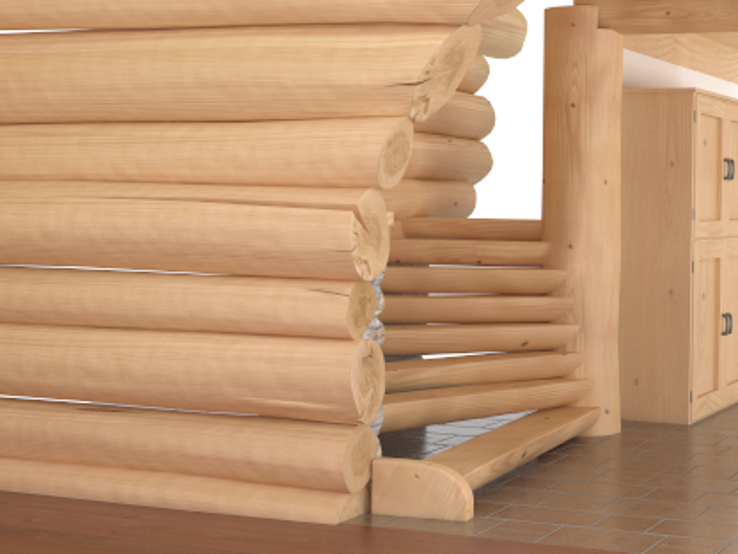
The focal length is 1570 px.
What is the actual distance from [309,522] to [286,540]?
1.34 feet

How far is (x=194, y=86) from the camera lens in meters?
8.10

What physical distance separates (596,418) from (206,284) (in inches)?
139

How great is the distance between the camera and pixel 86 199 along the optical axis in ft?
27.2

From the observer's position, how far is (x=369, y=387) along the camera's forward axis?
25.5 feet

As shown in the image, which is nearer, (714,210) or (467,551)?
(467,551)

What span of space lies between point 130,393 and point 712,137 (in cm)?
535

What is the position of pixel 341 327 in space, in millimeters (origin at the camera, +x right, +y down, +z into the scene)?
(-129, 242, 7683)

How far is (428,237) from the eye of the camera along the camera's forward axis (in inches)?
439

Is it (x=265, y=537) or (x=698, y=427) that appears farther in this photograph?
(x=698, y=427)

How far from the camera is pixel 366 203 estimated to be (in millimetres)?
7745

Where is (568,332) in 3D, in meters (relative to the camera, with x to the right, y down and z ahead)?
(1.34, 0.38, 10.55)

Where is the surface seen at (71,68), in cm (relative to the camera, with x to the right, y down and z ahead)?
(-156, -111, 840)

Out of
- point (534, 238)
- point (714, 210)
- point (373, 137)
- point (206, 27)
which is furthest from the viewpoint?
point (714, 210)

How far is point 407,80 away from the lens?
7.59m

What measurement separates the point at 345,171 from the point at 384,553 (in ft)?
6.15

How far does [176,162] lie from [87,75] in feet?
2.25

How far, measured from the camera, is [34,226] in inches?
330

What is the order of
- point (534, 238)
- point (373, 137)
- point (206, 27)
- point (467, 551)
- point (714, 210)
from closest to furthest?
point (467, 551) → point (373, 137) → point (206, 27) → point (534, 238) → point (714, 210)

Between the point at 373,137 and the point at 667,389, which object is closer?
the point at 373,137

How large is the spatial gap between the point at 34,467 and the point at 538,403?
10.5 feet

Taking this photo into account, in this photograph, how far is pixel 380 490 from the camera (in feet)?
26.0

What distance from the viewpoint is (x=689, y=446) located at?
10.2 m
